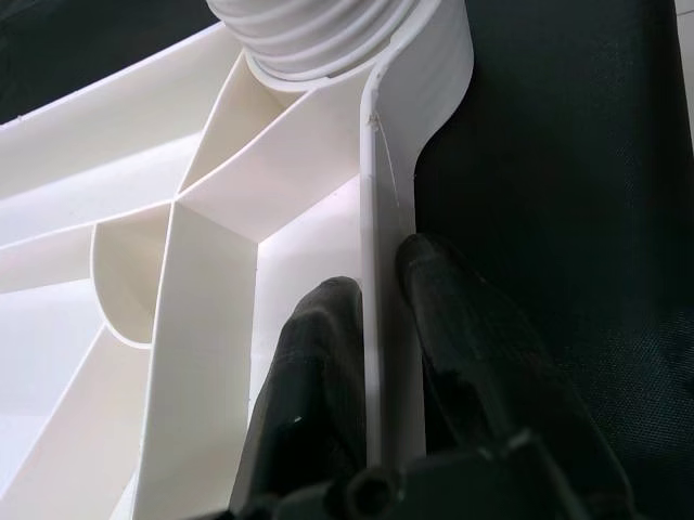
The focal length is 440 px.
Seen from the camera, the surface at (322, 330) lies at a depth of 75 millimeters.
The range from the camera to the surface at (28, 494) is 143 millimeters.
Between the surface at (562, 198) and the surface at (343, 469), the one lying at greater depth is the surface at (562, 198).
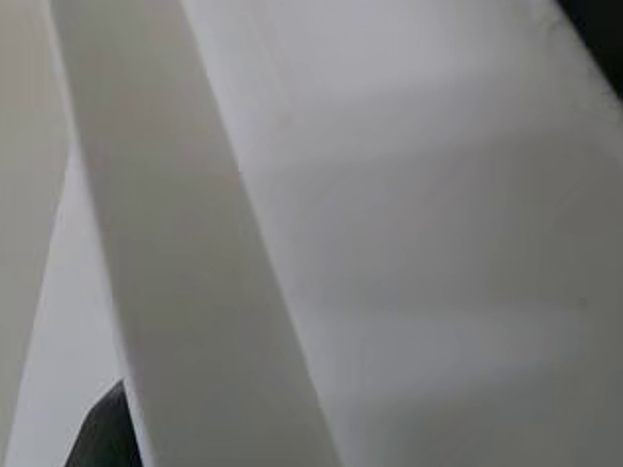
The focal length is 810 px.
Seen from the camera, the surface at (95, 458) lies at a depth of 70 millimeters.
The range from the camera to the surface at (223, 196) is 117 millimeters.
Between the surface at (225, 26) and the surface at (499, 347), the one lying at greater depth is the surface at (225, 26).
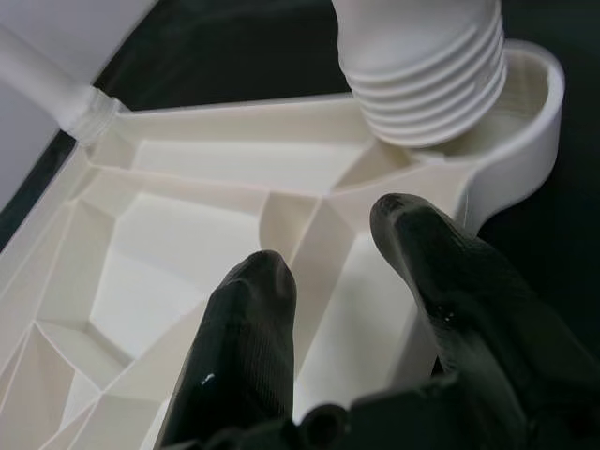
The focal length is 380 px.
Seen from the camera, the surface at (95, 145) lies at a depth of 316 millimeters.
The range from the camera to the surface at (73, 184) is 299 millimeters.
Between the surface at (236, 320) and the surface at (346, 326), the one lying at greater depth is the surface at (346, 326).
